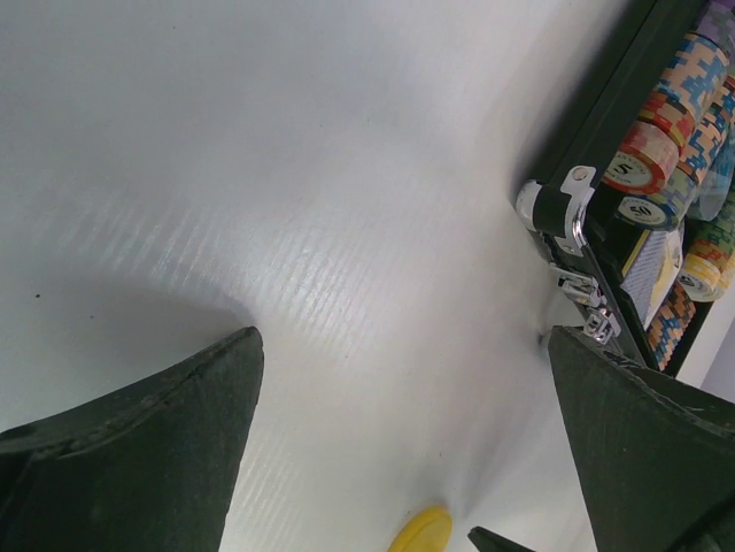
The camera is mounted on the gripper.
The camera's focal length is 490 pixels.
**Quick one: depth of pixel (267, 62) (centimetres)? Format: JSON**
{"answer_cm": 12.8}

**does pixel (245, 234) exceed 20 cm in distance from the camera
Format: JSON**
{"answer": false}

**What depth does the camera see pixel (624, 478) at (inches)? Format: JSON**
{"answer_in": 3.7}

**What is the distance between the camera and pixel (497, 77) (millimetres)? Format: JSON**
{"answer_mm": 185}

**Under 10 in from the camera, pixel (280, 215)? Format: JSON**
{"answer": true}

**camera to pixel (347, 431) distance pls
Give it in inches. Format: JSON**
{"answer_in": 7.9}

